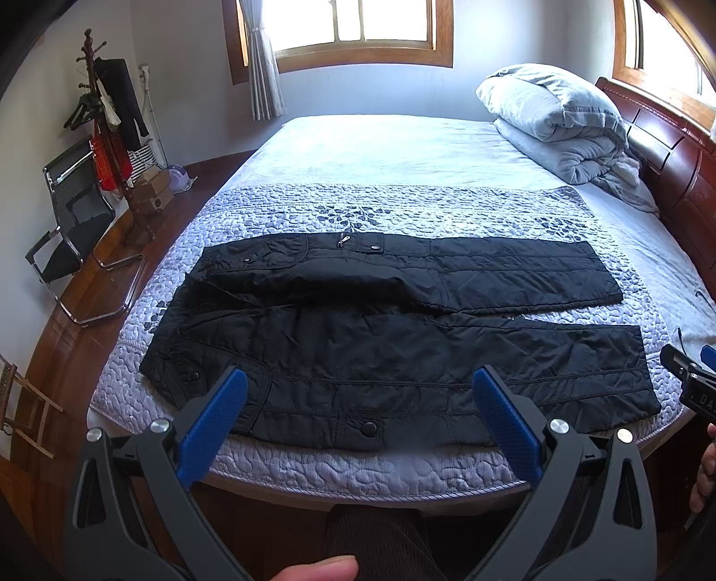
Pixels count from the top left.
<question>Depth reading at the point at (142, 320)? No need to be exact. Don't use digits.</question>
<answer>Seventeen inches</answer>
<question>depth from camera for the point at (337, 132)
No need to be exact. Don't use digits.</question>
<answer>Forty-seven inches</answer>
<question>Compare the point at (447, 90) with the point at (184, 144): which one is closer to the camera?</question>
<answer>The point at (447, 90)</answer>
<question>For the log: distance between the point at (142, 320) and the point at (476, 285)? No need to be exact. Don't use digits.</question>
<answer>Twenty-seven inches</answer>
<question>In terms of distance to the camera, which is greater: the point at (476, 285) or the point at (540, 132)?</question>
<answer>The point at (540, 132)</answer>
